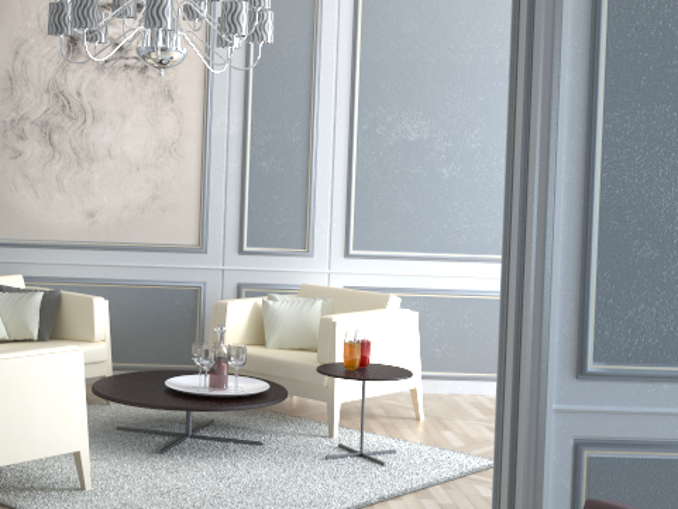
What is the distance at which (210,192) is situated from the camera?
22.5ft

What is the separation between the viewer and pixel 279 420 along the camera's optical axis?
6105 millimetres

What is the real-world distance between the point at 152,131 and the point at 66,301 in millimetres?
1102

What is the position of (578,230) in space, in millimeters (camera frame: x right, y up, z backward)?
(626, 65, -3353)

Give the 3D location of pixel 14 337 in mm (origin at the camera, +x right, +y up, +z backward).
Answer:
(-1612, -416, -6145)

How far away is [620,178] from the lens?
3355 millimetres

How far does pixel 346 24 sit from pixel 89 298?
81.9 inches

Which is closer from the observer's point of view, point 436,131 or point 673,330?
point 673,330

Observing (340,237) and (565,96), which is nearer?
(565,96)

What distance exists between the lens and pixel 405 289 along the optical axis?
7019 millimetres

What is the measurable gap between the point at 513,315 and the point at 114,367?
3769mm

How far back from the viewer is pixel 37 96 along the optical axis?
21.9 ft

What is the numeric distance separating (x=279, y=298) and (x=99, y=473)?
1.76 meters

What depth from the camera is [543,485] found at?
11.1 ft

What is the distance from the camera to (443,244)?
7031 millimetres

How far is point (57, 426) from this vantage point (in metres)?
4.58

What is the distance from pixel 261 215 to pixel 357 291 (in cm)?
79

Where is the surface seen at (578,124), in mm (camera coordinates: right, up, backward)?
(625, 342, -3329)

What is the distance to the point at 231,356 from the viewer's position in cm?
553

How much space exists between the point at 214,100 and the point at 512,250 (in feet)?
11.7

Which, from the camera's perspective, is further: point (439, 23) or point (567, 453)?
point (439, 23)
